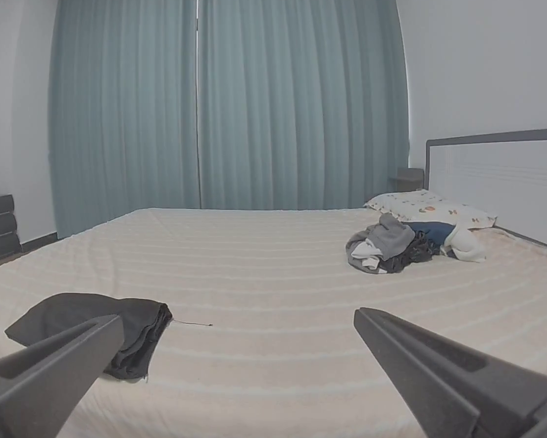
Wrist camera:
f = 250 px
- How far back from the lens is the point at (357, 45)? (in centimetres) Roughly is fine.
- Approx. 171 cm
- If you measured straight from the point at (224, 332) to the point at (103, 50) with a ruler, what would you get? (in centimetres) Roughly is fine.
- Approx. 256 cm
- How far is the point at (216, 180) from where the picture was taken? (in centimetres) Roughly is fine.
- Approx. 197 cm
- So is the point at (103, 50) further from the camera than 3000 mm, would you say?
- Nope
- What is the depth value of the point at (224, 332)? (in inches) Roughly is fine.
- Approx. 19 in
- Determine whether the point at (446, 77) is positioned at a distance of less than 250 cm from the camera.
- Yep
